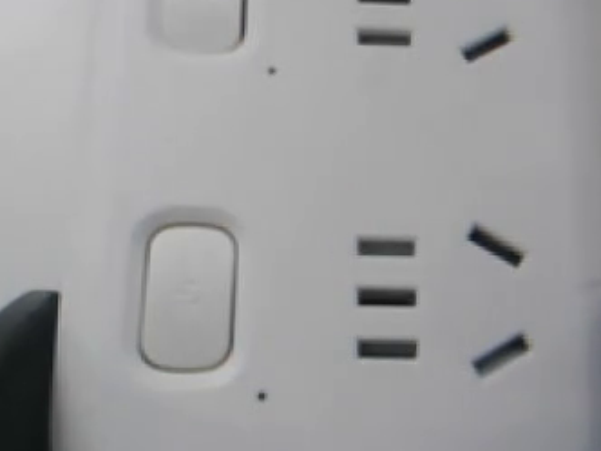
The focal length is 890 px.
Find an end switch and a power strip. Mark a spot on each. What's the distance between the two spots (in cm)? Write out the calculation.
End switch: pixel (190, 292), depth ≈ 10.1 cm
Power strip: pixel (333, 444), depth ≈ 9.7 cm
Difference in the image plane ≈ 2.3 cm
Depth difference = 10.1 - 9.7 = 0.4 cm
Straight-line distance = √(difference in the image plane² + depth difference²) = √(2.3² + 0.4²) = 2.3 cm
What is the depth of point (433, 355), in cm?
10.0
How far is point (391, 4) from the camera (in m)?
0.112
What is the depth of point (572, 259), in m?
0.105
